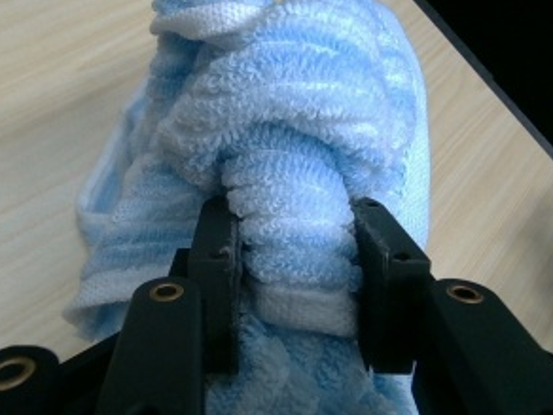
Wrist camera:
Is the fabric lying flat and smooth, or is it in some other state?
The fabric is bunched up and wrinkled.

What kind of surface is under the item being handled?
A light wood-grain tabletop

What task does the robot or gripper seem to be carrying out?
It seems to be gripping a piece of cloth to handle or move it.

Note to self: check how much farther the surface at (436, 44) is from the camera than the surface at (222, 194). No need to be exact. Answer in a sentence.
The surface at (436, 44) is 29 cm farther back.

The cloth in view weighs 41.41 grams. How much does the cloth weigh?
The cloth weighs 41.41 grams.

Estimate how far the surface at (436, 44) lies from the towel at (298, 163) in the physical scene. No need to be exact. Answer in a sentence.
It comes to 36 cm.

Which lies at a shorter distance from the camera: the towel at (298, 163) or the surface at (44, 54)? Answer in a sentence.
The towel at (298, 163) is the nearer one.

Can you estimate how far the surface at (324, 232) is from the surface at (69, 112)? No need to be exact. Tell me briefly.
Somewhere around 21 cm.

